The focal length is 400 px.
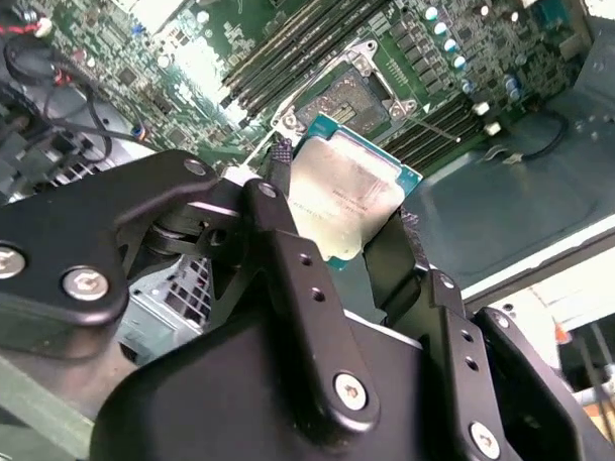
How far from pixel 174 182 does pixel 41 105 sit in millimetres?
294

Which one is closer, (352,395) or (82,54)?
(352,395)

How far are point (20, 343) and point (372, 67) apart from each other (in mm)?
294

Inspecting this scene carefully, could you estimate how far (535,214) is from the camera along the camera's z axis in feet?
0.788

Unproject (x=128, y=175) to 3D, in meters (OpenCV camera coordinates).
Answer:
(-0.040, -0.013, 0.090)

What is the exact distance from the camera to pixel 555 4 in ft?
0.867

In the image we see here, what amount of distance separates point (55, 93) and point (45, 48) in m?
0.032

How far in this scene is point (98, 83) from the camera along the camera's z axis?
1.039ft

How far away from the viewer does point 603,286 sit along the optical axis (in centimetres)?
44.3

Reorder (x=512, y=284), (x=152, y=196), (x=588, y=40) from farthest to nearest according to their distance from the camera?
(x=588, y=40)
(x=512, y=284)
(x=152, y=196)

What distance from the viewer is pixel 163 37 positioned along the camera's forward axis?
29.6cm

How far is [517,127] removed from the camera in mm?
315

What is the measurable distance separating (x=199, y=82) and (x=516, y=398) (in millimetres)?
301

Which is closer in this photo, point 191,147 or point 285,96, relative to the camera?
point 285,96

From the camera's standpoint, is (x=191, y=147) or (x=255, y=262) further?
(x=191, y=147)

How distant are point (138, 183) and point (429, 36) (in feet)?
0.882

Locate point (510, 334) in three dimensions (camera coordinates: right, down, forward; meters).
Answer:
(0.055, 0.028, 0.107)

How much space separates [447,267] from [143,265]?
211 mm

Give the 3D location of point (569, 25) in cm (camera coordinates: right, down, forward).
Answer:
(17.8, -14.0, 27.0)

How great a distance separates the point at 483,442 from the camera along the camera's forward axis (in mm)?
67

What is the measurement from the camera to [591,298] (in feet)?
1.484

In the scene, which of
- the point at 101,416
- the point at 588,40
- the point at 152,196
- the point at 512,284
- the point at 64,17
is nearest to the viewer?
the point at 101,416

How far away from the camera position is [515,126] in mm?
317
